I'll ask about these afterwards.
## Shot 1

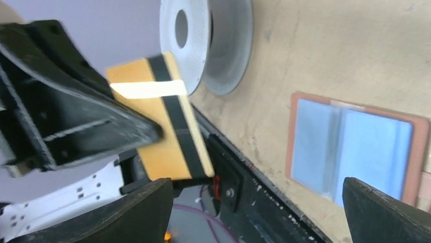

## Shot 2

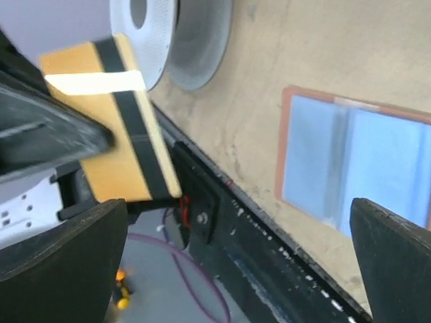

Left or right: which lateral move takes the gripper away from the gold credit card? right
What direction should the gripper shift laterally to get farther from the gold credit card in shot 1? right
